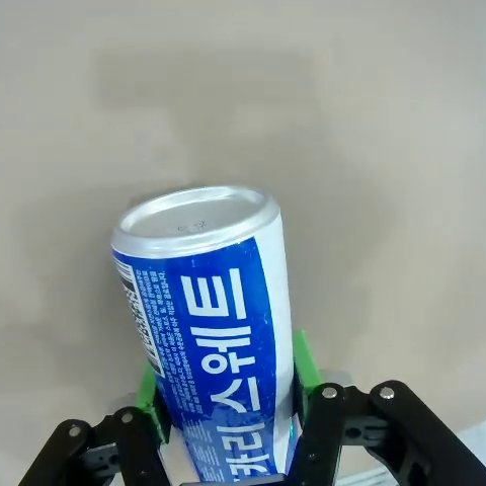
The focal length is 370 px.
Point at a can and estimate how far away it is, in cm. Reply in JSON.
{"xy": [198, 252], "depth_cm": 9.2}
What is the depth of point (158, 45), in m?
0.117
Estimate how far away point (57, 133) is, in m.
0.123
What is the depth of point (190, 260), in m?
0.092
